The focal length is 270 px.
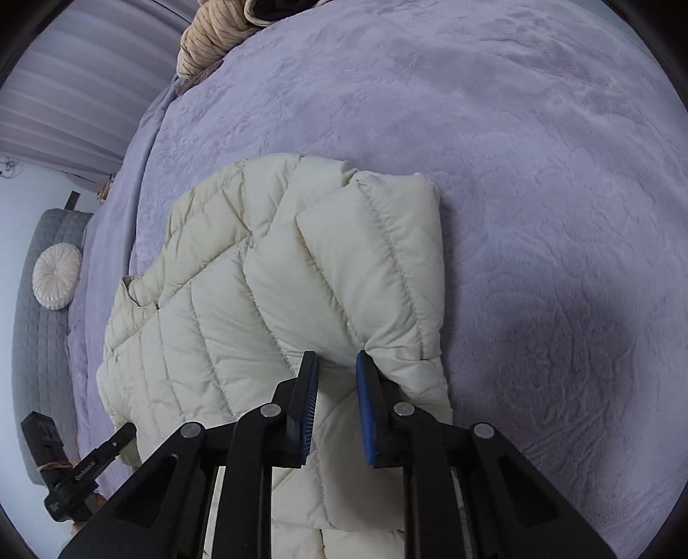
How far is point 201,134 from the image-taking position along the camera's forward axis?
297 mm

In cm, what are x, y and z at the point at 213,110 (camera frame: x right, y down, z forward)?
(-19.7, -28.6, 30.8)

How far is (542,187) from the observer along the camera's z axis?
0.08 m

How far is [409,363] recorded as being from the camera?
8.7 cm

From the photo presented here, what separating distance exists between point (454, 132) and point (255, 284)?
4.83 inches

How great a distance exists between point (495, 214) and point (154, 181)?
50.6 centimetres

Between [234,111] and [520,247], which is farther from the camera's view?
[234,111]

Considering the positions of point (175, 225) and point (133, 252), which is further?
point (133, 252)

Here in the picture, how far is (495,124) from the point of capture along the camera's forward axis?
0.09 m

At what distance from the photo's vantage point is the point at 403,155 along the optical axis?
0.11 m

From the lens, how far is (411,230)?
8.6 centimetres

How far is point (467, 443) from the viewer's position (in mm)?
62

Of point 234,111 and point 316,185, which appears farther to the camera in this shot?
point 234,111

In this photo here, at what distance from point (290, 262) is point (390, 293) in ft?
0.15

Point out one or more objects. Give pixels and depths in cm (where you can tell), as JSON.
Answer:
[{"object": "jacket", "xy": [241, 310], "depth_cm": 12.9}, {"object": "round cream cushion", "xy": [56, 275]}, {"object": "grey couch", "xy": [38, 344]}, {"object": "bed cover", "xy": [516, 171], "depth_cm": 8.3}]

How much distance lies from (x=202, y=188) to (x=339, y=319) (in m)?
0.15

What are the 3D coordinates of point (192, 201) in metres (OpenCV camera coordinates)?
(-0.111, -0.068, 0.170)

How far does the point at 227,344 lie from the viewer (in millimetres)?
129
